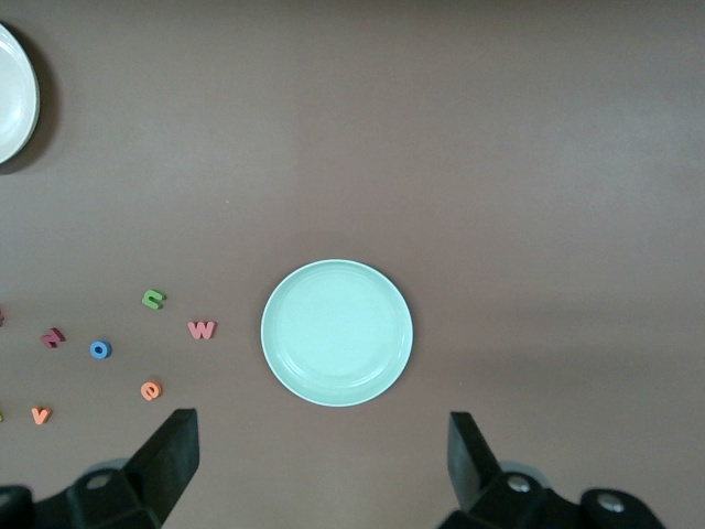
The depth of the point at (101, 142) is 56 cm.
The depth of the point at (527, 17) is 51 cm.
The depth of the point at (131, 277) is 58 cm.
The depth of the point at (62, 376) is 61 cm.
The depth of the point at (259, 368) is 59 cm.
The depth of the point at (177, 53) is 54 cm.
